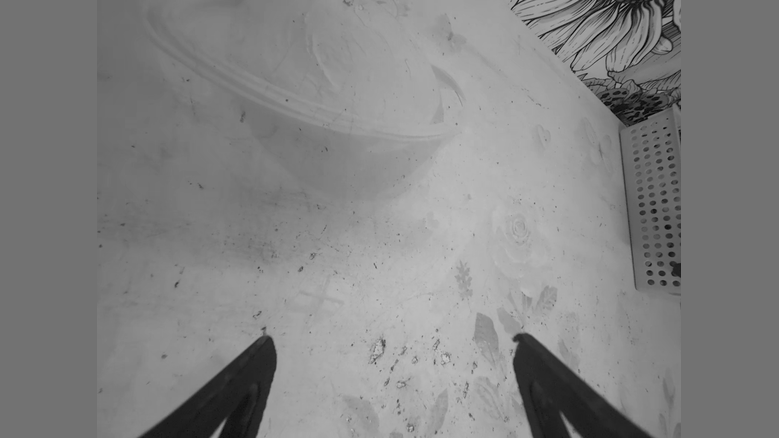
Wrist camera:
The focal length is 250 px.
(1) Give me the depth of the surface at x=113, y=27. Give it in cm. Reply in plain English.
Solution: I'd estimate 14.7 cm.
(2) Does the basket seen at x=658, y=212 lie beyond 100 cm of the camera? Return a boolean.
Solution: false
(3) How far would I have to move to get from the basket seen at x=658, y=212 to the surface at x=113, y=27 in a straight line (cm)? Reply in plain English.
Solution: My estimate is 70.6 cm.
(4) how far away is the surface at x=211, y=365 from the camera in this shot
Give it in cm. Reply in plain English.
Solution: Around 14.9 cm.
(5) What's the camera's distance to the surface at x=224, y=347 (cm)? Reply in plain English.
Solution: The camera is 15.3 cm from the surface at x=224, y=347.
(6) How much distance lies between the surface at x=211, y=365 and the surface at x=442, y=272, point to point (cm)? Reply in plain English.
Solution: It's about 18.0 cm.
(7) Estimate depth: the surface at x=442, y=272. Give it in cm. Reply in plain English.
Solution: About 23.6 cm.
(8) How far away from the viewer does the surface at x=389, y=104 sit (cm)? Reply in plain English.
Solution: Looks like 23.3 cm.
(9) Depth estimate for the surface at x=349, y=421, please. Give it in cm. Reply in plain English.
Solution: 18.0 cm from the camera.
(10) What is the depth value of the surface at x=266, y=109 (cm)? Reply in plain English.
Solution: It's 18.1 cm away.
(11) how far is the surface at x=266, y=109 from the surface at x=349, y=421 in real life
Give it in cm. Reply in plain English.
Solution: Straight line: 21.9 cm.
